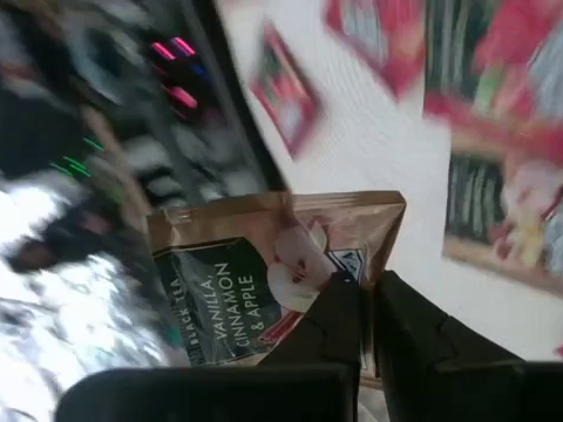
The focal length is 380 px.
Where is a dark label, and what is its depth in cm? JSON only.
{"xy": [224, 305], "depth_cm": 10.4}
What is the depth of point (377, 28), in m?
0.174
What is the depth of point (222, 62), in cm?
31.8
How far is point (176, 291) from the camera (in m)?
0.103
